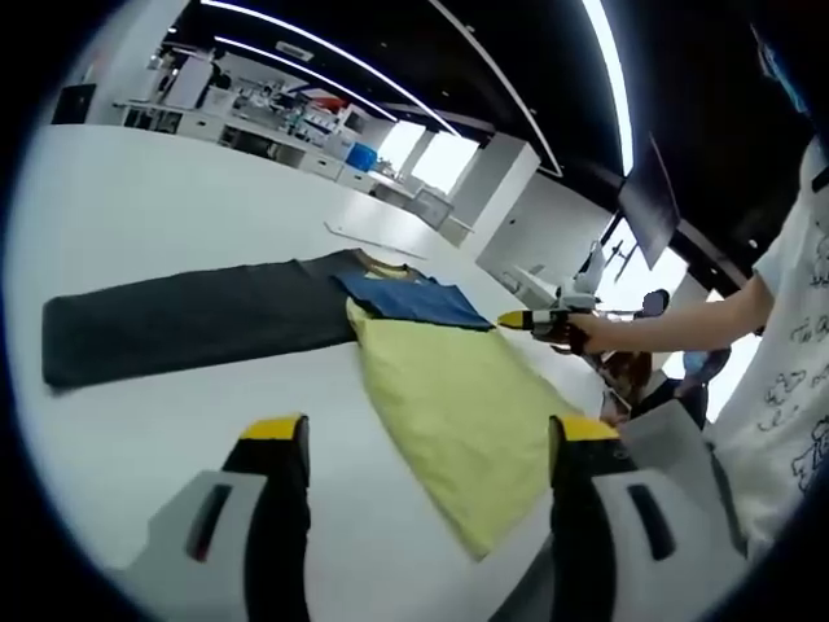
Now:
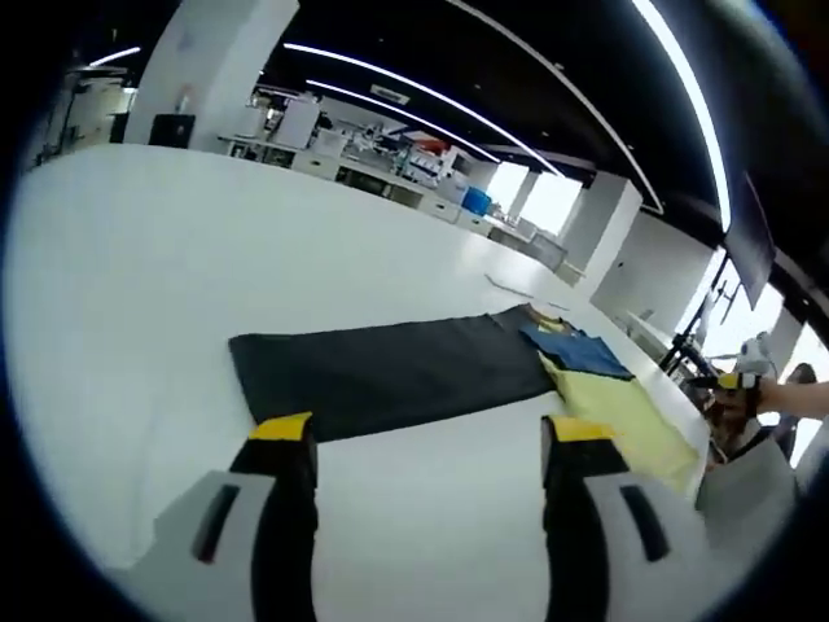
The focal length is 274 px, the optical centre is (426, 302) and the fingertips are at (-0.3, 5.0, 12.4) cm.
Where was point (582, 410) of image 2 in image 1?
[377, 360]
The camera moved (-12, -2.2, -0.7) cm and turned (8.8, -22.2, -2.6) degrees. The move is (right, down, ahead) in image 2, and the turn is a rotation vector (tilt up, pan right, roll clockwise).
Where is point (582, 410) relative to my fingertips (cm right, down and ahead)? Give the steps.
In image 1: (377, 360)
Lens distortion: too large to triangulate
Depth by eye: about 25.5 cm
Right of the camera: about 17.6 cm
Down from the camera: about 12.1 cm
From the fingertips = (right, down, depth) - fingertips = (17.6, 12.1, 25.5) - (-0.3, 5.0, 12.4) = (17.9, 7.1, 13.1) cm
Between the fingers? no
